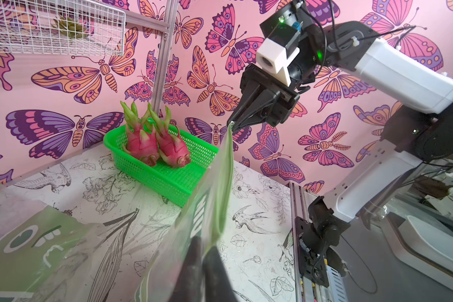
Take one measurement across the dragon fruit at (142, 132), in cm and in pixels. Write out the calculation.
Actual span ≈ 8.7 cm
Edge pixels: (126, 134), (154, 132)
Span in the image = sqrt((154 - 126)^2 + (134 - 132)^2) = 28 px
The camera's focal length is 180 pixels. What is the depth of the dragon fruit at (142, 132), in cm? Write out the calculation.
Depth = focal length * actual span / span in the image = 180 * 8.7 / 28 = 55.9 cm
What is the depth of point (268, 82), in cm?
29.3
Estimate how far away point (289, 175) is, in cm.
80.4
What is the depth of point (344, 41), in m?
0.290
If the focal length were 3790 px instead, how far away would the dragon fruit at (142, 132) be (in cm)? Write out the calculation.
Depth = focal length * actual span / span in the image = 3790 * 8.7 / 28 = 1177.6 cm
